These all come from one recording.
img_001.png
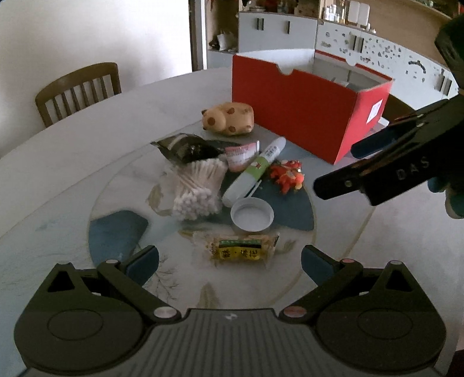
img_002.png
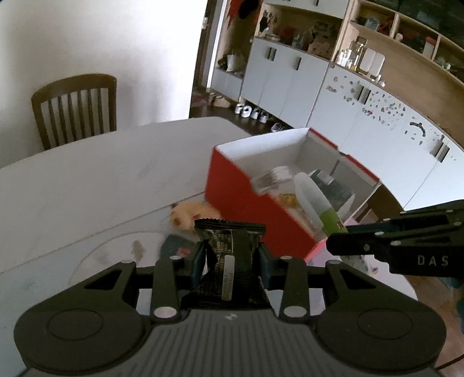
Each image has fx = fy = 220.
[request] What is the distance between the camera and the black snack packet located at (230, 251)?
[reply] 13.3 cm, roughly.
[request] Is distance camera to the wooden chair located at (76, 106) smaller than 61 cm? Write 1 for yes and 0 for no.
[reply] 0
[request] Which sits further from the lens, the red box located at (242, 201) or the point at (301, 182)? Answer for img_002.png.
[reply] The red box located at (242, 201) is more distant.
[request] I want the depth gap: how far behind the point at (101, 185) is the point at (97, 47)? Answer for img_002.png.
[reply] Just about 38.8 cm.
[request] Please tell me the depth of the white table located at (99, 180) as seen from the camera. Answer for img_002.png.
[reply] I'd estimate 37.7 cm.
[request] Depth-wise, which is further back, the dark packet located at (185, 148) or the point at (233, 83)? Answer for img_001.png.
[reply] The point at (233, 83), by depth.
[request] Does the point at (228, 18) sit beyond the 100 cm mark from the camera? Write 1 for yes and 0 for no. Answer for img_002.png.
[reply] 1
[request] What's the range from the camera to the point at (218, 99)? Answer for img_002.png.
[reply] I'd estimate 266.1 cm.
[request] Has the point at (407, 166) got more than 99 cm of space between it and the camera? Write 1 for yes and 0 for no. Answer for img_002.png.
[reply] 1
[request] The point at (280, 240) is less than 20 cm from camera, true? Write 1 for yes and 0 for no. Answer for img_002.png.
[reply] 0
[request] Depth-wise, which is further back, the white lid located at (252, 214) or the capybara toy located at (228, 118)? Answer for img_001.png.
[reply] I think the capybara toy.
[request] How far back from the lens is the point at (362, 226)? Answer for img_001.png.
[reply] I'd estimate 21.0 cm.
